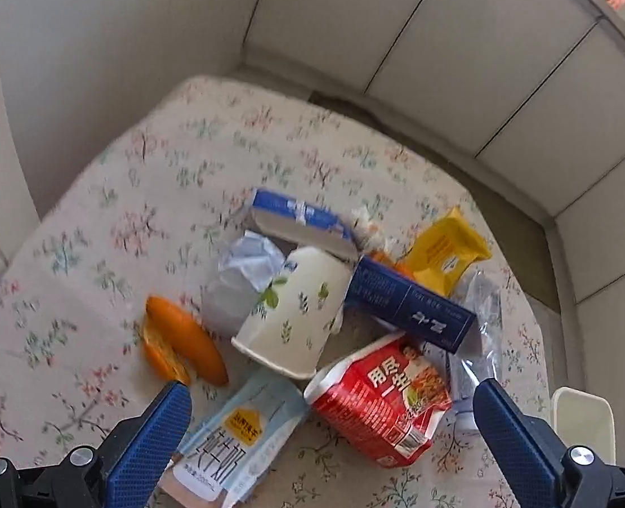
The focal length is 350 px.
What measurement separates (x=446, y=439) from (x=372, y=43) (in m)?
0.94

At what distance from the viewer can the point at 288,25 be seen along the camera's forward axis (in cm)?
83.8

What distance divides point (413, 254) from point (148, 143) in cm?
32.0

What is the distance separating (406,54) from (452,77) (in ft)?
0.47

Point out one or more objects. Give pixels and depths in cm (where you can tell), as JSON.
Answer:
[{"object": "red snack bag", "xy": [383, 399], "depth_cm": 22.0}, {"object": "pale milk carton", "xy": [233, 450], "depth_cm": 20.1}, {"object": "paper cup", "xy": [293, 312], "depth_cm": 21.4}, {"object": "yellow wrapper", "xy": [447, 253], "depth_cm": 37.8}, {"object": "dark blue box", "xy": [411, 309], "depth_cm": 26.7}, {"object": "crushed clear bottle", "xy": [484, 337]}]

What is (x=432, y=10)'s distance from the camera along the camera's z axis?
0.70 m

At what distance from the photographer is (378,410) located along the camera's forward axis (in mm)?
204

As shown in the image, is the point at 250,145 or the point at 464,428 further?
the point at 250,145

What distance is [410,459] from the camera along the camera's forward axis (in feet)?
0.64

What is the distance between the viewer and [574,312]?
0.83 m

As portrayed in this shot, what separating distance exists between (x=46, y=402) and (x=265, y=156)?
0.33 m

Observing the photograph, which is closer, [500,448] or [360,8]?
[500,448]

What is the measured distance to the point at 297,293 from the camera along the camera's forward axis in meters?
0.22

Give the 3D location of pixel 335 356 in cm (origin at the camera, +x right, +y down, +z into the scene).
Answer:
(2.0, 8.9, 29.3)

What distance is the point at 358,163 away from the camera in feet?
1.41

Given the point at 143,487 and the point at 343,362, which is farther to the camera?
the point at 343,362

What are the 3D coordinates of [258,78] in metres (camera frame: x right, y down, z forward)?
(-0.172, -0.551, 0.978)

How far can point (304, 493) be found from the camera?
218 millimetres
